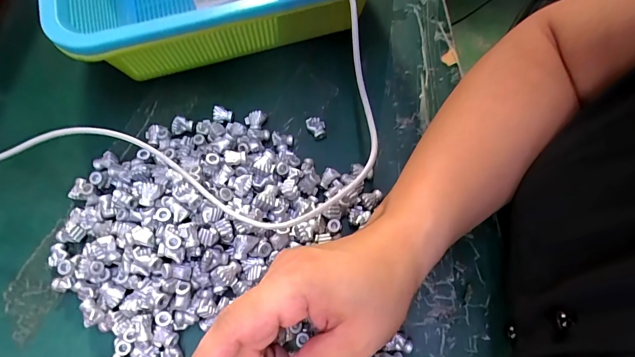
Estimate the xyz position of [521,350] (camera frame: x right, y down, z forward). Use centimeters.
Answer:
(11.1, 9.3, 19.9)

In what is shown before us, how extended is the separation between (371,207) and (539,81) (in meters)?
0.145

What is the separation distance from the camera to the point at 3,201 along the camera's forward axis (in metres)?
0.296

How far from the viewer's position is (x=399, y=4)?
14.35 inches

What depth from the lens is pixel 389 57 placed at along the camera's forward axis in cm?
34.4

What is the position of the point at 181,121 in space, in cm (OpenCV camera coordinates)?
(-11.4, -4.8, 30.8)

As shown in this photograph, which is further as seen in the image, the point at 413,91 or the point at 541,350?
the point at 413,91

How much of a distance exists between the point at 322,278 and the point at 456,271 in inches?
5.42

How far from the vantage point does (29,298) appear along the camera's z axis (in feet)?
0.890

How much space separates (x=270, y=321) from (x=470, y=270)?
0.167m

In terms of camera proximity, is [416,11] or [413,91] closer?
[413,91]

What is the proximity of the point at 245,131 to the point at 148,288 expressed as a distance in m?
0.140

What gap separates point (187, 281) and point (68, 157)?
16.2cm

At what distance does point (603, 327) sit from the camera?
0.154m

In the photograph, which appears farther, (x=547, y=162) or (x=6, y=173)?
(x=6, y=173)

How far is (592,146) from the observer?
199 millimetres

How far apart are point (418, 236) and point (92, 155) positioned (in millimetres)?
269

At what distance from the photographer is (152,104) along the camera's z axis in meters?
0.327

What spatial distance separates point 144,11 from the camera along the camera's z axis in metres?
0.352

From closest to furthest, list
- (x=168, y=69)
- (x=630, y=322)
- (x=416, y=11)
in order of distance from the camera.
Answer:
(x=630, y=322) → (x=168, y=69) → (x=416, y=11)

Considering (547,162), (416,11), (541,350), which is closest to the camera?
(541,350)

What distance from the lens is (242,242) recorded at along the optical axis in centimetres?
24.9

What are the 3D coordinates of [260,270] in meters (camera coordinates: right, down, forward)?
(-0.039, 0.063, 0.249)
